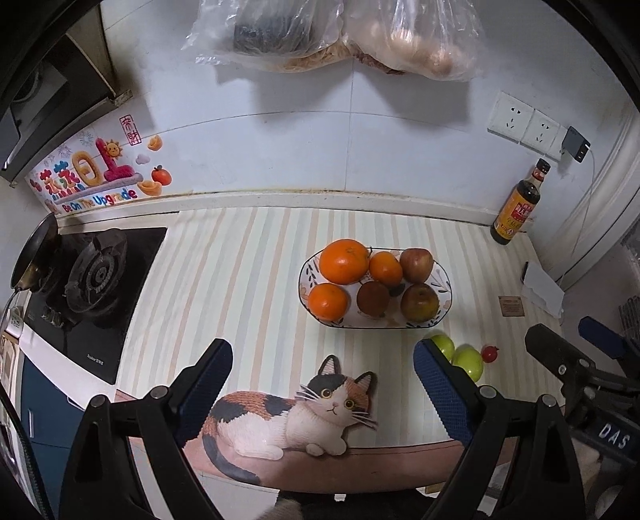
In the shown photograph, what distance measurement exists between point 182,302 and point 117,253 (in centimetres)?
24.5

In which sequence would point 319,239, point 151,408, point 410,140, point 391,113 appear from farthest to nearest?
point 319,239, point 410,140, point 391,113, point 151,408

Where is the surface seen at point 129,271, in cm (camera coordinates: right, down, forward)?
(-46.2, -0.2, 45.4)

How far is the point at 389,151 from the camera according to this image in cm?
41.1

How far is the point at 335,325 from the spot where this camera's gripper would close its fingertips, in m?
0.25

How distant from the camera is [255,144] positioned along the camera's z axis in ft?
1.36

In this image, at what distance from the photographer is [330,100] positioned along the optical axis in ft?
1.09

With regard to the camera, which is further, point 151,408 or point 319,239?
point 319,239

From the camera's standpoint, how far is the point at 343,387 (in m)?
0.35

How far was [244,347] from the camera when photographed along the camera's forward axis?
14.88 inches

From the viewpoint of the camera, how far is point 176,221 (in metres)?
0.53

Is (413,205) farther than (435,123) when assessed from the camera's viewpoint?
Yes

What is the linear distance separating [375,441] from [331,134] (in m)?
0.52

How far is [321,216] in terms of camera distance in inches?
20.83

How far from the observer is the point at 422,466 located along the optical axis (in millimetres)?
268

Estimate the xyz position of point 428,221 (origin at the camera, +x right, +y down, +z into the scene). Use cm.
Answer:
(24.7, -11.7, 52.4)

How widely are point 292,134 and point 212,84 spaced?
18.0 cm

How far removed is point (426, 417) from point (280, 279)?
35.0cm

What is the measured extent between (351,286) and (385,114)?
12.25 inches

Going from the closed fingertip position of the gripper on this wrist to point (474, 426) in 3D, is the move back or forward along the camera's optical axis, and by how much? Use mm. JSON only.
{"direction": "back", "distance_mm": 74}

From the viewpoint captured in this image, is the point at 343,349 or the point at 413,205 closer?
the point at 343,349

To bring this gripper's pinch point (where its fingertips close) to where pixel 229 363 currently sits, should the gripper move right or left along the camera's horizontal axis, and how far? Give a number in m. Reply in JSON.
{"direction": "left", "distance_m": 0.043}

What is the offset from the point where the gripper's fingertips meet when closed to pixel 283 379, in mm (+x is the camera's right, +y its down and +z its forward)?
(-60, 133, 221)

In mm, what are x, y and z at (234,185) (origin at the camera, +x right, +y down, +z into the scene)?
(-198, -196, 504)

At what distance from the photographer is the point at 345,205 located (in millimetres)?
528

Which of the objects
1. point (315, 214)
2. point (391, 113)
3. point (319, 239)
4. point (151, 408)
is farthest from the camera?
point (315, 214)

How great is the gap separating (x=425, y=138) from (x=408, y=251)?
0.713 feet
